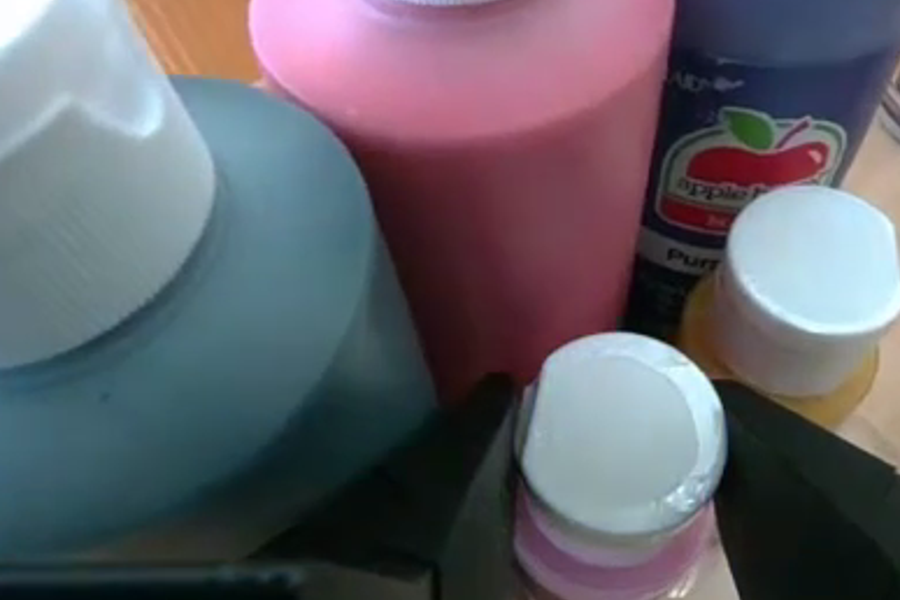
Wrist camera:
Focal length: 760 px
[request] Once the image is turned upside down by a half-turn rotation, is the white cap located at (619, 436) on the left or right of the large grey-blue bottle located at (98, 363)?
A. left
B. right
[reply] A
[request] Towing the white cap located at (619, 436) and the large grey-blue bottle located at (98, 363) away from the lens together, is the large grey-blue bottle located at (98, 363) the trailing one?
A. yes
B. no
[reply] A
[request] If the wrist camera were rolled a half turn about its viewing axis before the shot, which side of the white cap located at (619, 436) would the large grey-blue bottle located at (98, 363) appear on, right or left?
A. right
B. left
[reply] A
